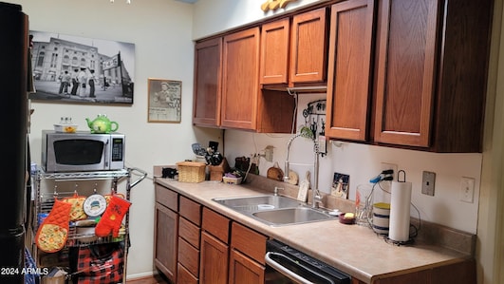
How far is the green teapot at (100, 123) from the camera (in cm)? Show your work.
Opposite edges: (86, 123), (118, 123)
Physical span ~ 23.7 cm
Span in pixels = 118 - 86 = 32 px
Focal length ~ 420 px
Distance = focal length * physical span / span in pixels = 420 * 23.7 / 32 = 311.1 cm
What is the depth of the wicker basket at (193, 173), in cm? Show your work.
Opposite edges: (177, 171), (205, 171)
Physical span ~ 24.2 cm
Span in pixels = 205 - 177 = 28 px
Distance = focal length * physical span / span in pixels = 420 * 24.2 / 28 = 363.0 cm
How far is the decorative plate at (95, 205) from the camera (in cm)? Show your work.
Opposite edges: (83, 205), (107, 205)
Physical span ~ 17.1 cm
Span in pixels = 107 - 83 = 24 px
Distance = focal length * physical span / span in pixels = 420 * 17.1 / 24 = 299.3 cm
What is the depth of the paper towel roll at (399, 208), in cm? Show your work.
Opposite edges: (401, 181), (398, 241)
Physical span ~ 28.5 cm
Span in pixels = sqrt((401 - 398)**2 + (241 - 181)**2) = 60 px
Distance = focal length * physical span / span in pixels = 420 * 28.5 / 60 = 199.5 cm
